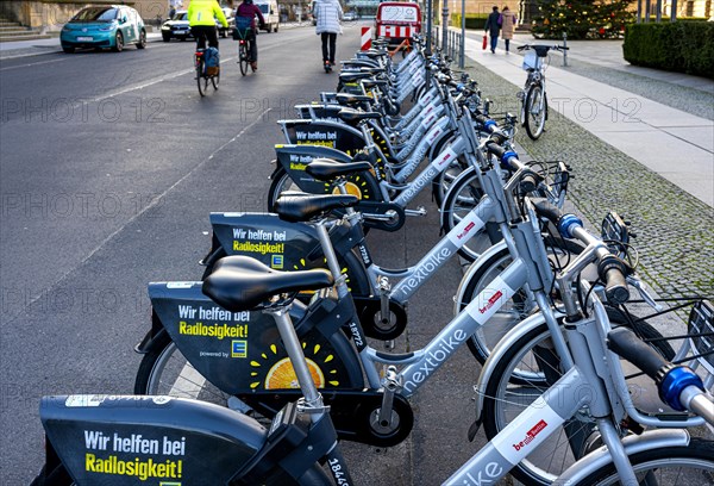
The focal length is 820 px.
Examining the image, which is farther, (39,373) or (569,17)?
(569,17)

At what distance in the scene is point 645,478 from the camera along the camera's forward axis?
7.29ft

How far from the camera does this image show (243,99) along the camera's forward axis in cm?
1540

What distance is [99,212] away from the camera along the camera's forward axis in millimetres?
7258

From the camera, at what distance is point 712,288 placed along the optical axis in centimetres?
505

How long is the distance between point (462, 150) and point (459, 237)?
1549 mm

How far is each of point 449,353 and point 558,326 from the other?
0.83 m

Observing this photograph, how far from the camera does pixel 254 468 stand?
2.11 meters

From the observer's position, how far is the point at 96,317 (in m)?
4.91

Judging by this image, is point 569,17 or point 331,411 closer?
point 331,411

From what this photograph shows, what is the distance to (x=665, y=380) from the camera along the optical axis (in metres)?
1.66

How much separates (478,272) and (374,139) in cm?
352

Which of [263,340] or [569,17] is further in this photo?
[569,17]

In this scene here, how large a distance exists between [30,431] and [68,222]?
3.63m

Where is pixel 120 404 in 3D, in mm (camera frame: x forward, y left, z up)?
(2146, 617, -421)

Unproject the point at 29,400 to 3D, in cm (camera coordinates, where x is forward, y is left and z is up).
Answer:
(388, 155, -74)

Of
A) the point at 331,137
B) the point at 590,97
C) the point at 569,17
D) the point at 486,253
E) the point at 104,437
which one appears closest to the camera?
the point at 104,437

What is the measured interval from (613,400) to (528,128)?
8.82 m

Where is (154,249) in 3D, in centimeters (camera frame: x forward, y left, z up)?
(618, 152, -5)

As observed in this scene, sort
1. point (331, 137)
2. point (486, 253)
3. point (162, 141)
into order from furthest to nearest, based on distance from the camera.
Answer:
point (162, 141) > point (331, 137) > point (486, 253)

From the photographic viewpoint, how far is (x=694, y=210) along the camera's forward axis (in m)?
6.98

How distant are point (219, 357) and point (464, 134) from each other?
7.95ft

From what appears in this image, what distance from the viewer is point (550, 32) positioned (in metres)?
37.8
